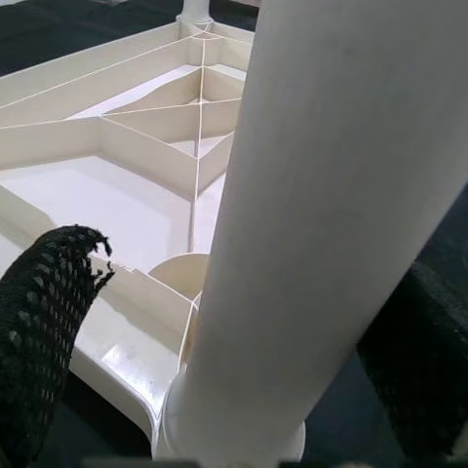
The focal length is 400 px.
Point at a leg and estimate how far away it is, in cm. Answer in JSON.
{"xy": [334, 214], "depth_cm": 5.7}
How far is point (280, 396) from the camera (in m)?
0.08
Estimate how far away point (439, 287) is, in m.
0.07
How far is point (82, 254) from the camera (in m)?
0.09
